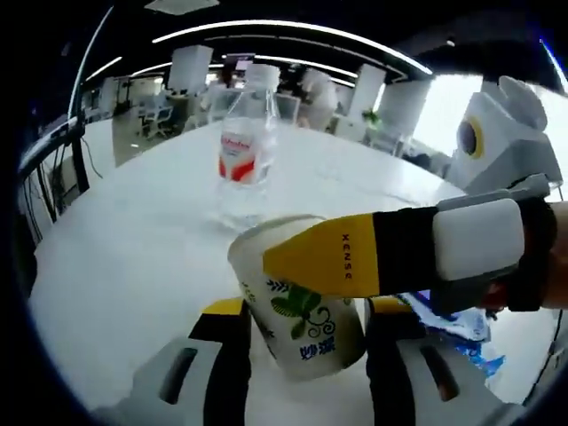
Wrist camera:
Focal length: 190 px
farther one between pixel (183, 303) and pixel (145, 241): pixel (145, 241)
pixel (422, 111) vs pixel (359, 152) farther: pixel (422, 111)
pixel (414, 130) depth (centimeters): 356.3
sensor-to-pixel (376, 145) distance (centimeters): 291.6
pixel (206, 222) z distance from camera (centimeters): 21.2
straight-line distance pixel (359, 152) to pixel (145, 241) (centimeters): 77.5
